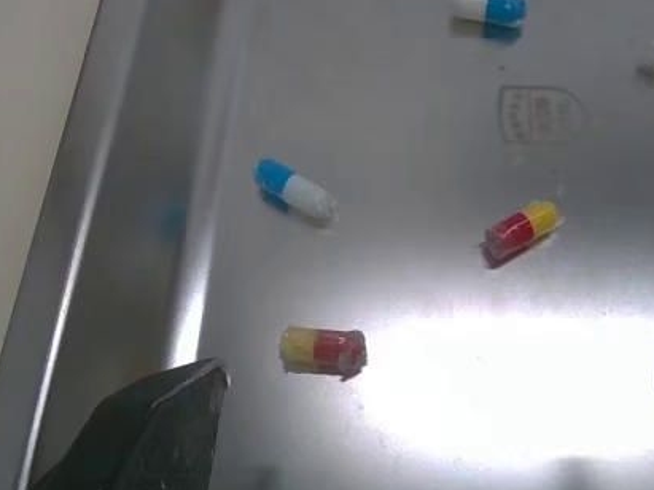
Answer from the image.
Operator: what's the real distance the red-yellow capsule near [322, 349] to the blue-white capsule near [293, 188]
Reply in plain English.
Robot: Between the red-yellow capsule near [322, 349] and the blue-white capsule near [293, 188], the distance is 43 mm.
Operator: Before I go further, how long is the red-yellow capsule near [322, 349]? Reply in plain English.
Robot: Judging from the image, the red-yellow capsule near [322, 349] is about 20 mm long.
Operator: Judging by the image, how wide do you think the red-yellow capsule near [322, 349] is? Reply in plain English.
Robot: The red-yellow capsule near [322, 349] measures 10 mm across.
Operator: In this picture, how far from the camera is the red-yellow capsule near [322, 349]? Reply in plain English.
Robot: The range from the camera to the red-yellow capsule near [322, 349] is 140 mm.
